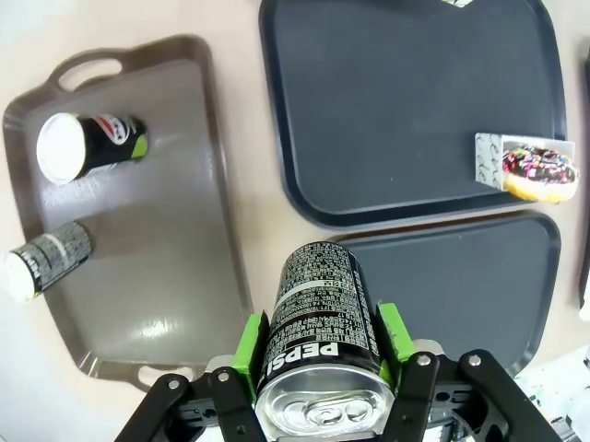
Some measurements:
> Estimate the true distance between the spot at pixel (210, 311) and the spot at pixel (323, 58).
0.300 m
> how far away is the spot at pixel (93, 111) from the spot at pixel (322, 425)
0.362 m
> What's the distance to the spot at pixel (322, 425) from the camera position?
0.100 m
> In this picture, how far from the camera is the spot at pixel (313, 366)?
0.093 m
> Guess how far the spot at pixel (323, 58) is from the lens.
0.286 m
